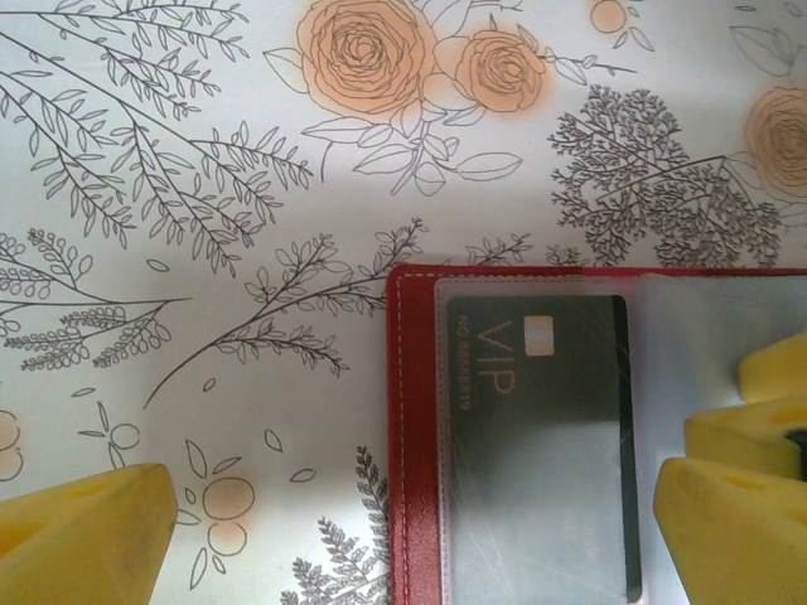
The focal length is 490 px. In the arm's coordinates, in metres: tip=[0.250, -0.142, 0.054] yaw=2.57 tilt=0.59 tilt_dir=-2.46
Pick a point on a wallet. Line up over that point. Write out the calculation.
Wallet: at (545, 385)
Spot straight below the gripper: (388, 449)
Error right in the image ≈ 0.043 m
Error up in the image ≈ 0.016 m
Image right, in the arm's axes = (cos(yaw), sin(yaw)) = (cos(2.57), sin(2.57)) = (-0.841, 0.541)
Image up, in the arm's axes = (-sin(yaw), cos(yaw)) = (-0.541, -0.841)
Move = error right * image right + error up * image up = 0.043 * (-0.841, 0.541) + 0.016 * (-0.541, -0.841) = (-0.045, 0.010) m
New position = tip + move = (0.250, -0.142) + (-0.045, 0.010) = (0.205, -0.132) m
Length of the move = sqrt((-0.045)^2 + 0.010^2) = 0.046 m
Lined up already (within 0.02 m)? 0.046 >= 0.02, so no
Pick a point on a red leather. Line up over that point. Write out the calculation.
Red leather: at (410, 284)
Spot straight below the gripper: (388, 449)
Error right in the image ≈ 0.006 m
Error up in the image ≈ 0.043 m
Image right, in the arm's axes = (cos(yaw), sin(yaw)) = (cos(2.57), sin(2.57)) = (-0.841, 0.541)
Image up, in the arm's axes = (-sin(yaw), cos(yaw)) = (-0.541, -0.841)
Move = error right * image right + error up * image up = 0.006 * (-0.841, 0.541) + 0.043 * (-0.541, -0.841) = (-0.028, -0.033) m
New position = tip + move = (0.250, -0.142) + (-0.028, -0.033) = (0.222, -0.175) m
Length of the move = sqrt((-0.028)^2 + (-0.033)^2) = 0.043 m
Lined up already (within 0.02 m)? 0.043 >= 0.02, so no
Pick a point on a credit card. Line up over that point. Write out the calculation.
Credit card: at (542, 523)
Spot straight below the gripper: (388, 449)
Error right in the image ≈ 0.043 m
Error up in the image ≈ -0.022 m
Image right, in the arm's axes = (cos(yaw), sin(yaw)) = (cos(2.57), sin(2.57)) = (-0.841, 0.541)
Image up, in the arm's axes = (-sin(yaw), cos(yaw)) = (-0.541, -0.841)
Move = error right * image right + error up * image up = 0.043 * (-0.841, 0.541) + (-0.022) * (-0.541, -0.841) = (-0.024, 0.042) m
New position = tip + move = (0.250, -0.142) + (-0.024, 0.042) = (0.226, -0.100) m
Length of the move = sqrt((-0.024)^2 + 0.042^2) = 0.048 m
Lined up already (within 0.02 m)? 0.048 >= 0.02, so no
